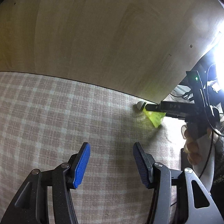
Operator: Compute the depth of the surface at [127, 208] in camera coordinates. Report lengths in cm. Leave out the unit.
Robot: 15.6
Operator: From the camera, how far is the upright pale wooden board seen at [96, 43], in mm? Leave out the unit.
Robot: 157
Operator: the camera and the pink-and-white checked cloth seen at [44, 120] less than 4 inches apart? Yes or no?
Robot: No.
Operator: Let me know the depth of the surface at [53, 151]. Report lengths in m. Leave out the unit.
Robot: 0.164
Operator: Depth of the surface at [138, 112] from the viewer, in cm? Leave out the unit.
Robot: 26.7
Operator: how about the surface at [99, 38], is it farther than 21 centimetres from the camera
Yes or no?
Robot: No.
